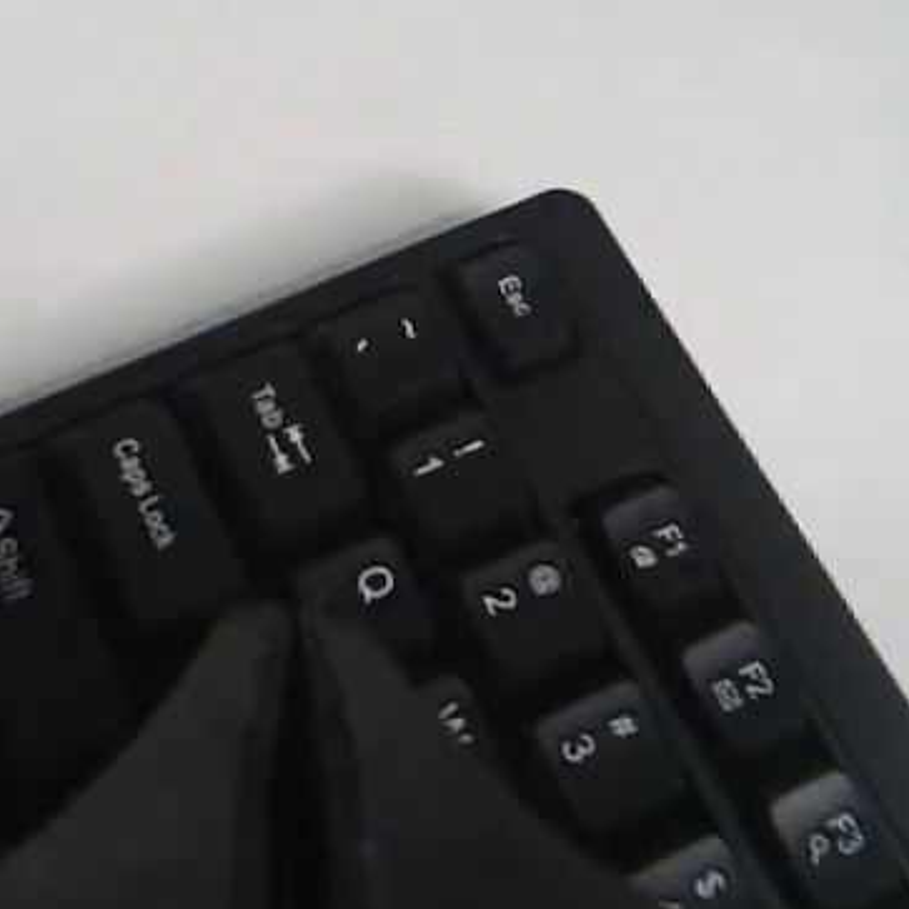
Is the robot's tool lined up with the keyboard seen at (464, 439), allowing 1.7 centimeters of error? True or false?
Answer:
False.
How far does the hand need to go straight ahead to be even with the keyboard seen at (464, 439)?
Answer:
Still 4.8 centimeters.
